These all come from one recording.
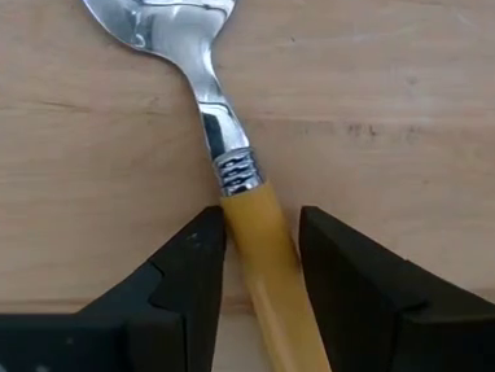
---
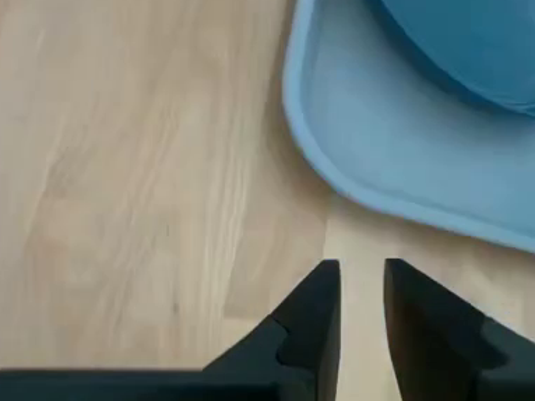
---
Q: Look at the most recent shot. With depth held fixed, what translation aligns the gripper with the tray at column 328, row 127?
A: left by 0.3 cm, up by 0.3 cm
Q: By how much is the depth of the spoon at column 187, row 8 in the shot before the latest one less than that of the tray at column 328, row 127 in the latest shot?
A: 16.8 cm
